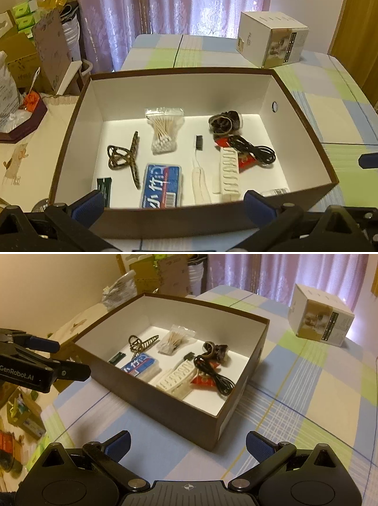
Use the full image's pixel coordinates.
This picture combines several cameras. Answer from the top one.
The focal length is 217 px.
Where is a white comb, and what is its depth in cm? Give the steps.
Position in the image: (230, 174)
Edges: (219, 175), (239, 174)
Size in pixels = √((239 - 219)² + (175 - 174)²) = 20 px
True size ≈ 3.0 cm
Depth = focal length · true size / size in pixels = 217 · 3.0 / 20 = 32.5 cm
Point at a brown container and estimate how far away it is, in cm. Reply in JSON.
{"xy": [178, 223], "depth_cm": 23.7}
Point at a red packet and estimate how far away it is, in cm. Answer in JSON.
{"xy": [245, 161], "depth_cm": 35.8}
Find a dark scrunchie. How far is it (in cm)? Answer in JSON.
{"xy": [225, 123], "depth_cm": 38.3}
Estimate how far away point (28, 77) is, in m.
0.91
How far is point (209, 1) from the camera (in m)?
1.32
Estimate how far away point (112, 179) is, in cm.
35.2
